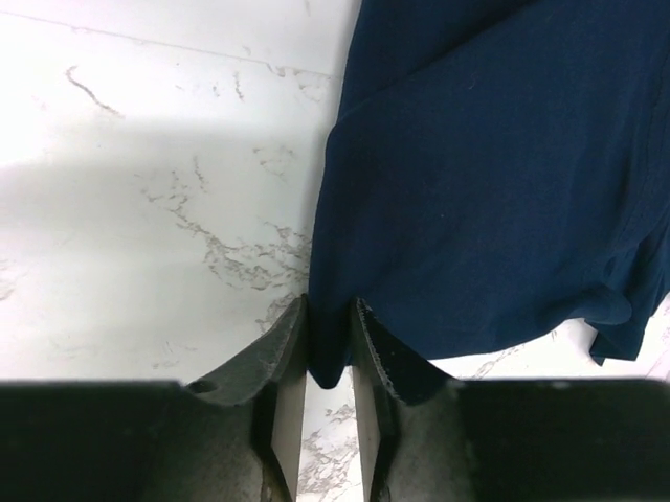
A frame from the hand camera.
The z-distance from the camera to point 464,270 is 173mm.
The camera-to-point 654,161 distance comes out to 206mm.
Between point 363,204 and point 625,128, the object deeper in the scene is point 625,128.
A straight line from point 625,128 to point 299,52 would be 160mm long.
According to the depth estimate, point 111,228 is 109mm from the camera.
